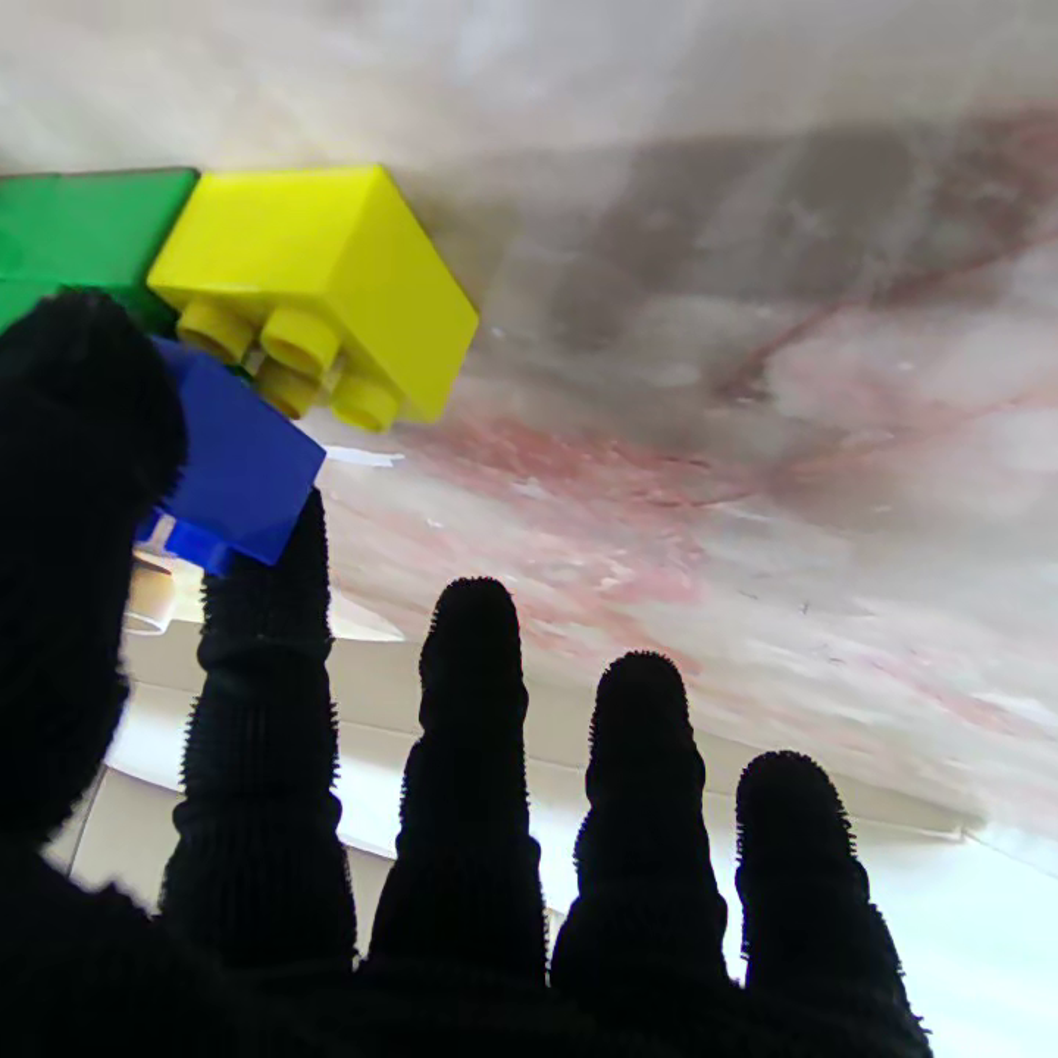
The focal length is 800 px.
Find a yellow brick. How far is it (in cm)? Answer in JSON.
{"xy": [297, 262], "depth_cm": 10.1}
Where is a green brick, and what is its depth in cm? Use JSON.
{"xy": [36, 229], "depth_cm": 12.8}
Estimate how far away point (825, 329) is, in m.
0.104
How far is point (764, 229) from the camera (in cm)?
9.1
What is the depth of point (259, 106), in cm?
10.1
